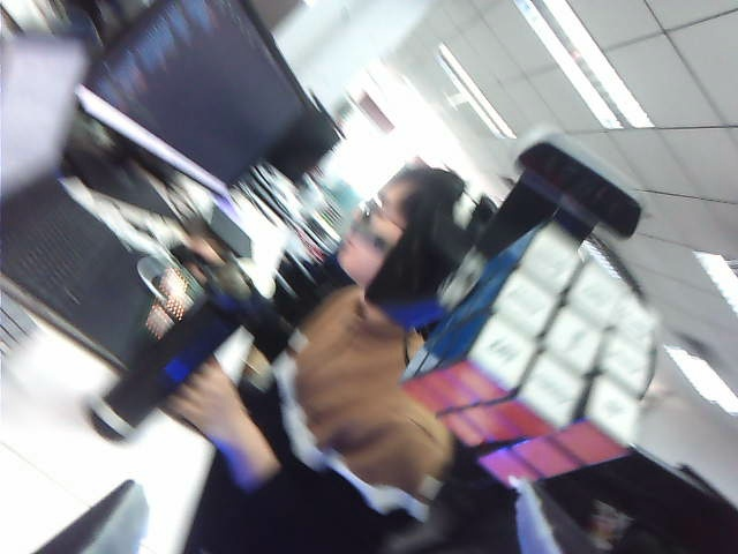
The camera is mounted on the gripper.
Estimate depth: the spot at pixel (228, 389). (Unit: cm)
77.0
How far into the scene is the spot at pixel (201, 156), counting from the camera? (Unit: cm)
122.7
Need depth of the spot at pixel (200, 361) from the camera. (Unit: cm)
57.9
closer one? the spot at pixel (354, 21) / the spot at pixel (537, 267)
spot at pixel (537, 267)
